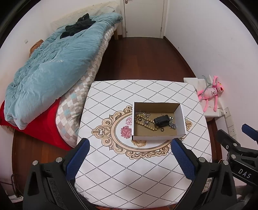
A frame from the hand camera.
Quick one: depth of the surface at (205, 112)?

64.6cm.

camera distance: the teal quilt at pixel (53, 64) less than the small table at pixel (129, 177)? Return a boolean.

False

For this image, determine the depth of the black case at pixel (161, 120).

32.1cm.

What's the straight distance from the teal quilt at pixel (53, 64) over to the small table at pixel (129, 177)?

59.0cm.

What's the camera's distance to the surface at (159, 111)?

38.5cm.

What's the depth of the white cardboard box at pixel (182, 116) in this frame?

31.4cm.

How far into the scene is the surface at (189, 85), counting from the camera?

46.9cm.

